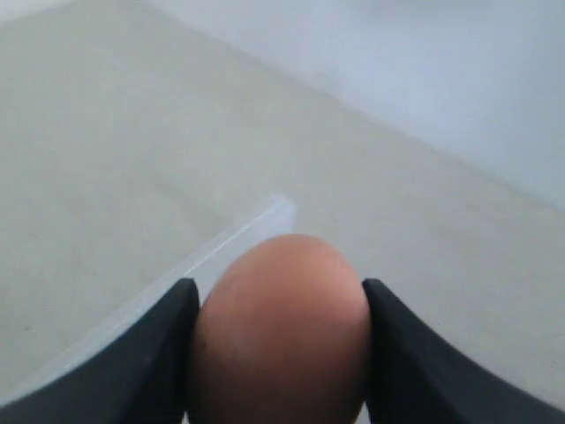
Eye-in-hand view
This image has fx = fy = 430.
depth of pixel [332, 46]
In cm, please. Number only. 48.1
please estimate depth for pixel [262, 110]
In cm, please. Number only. 52.2
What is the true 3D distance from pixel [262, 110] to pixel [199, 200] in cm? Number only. 16.6
